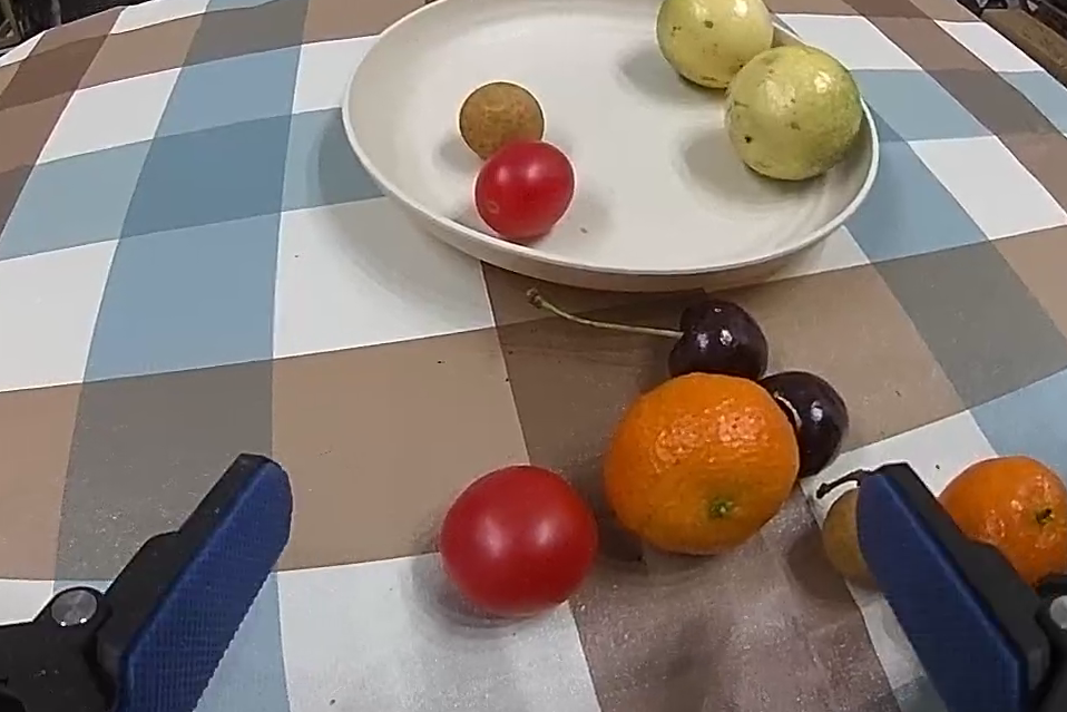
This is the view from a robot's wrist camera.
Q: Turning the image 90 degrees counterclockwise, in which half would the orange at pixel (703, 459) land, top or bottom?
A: Top.
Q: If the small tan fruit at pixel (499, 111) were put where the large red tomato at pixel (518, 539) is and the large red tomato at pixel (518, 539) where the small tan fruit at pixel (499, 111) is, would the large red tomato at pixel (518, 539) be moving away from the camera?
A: Yes.
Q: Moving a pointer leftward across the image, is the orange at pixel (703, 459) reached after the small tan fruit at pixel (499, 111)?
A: No.
